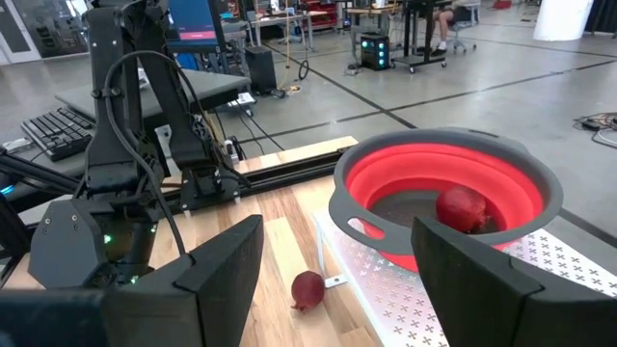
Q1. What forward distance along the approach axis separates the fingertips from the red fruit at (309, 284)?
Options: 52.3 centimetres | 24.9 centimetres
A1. 24.9 centimetres

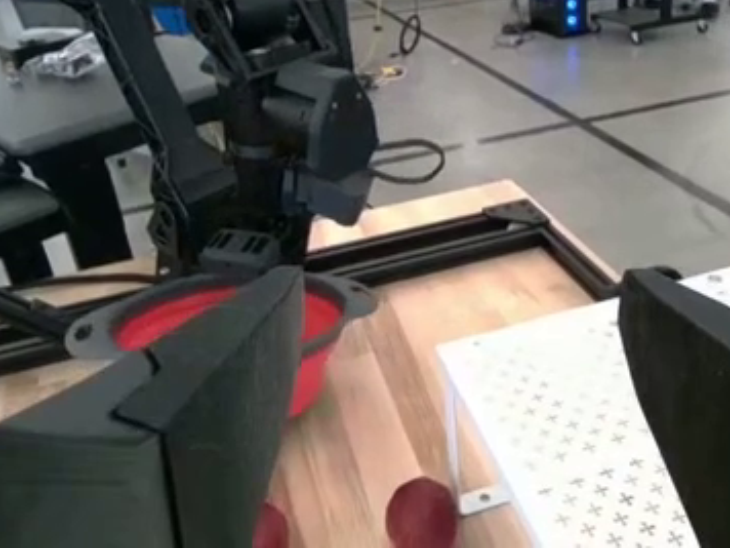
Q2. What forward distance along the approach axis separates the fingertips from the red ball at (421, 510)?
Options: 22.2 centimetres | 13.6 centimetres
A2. 22.2 centimetres

